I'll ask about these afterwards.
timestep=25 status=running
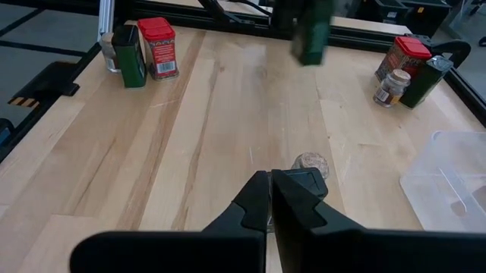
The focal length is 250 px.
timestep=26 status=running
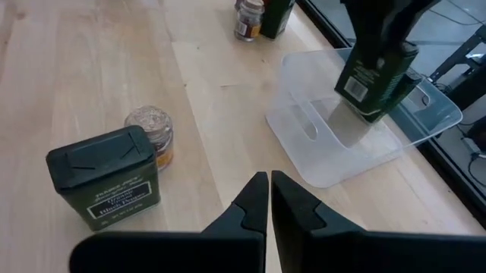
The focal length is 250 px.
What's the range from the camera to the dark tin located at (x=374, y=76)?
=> Estimated at 27.5 centimetres.
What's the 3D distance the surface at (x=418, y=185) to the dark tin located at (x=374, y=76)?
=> Straight line: 15.7 centimetres.
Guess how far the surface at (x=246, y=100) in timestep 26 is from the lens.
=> That's 33.0 centimetres.
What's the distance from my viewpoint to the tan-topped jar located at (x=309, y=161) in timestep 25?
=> It's about 27.2 centimetres away.
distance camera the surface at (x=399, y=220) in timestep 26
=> 27.5 centimetres, roughly.
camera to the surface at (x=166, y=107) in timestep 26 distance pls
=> The surface at (x=166, y=107) in timestep 26 sits about 28.9 centimetres away.
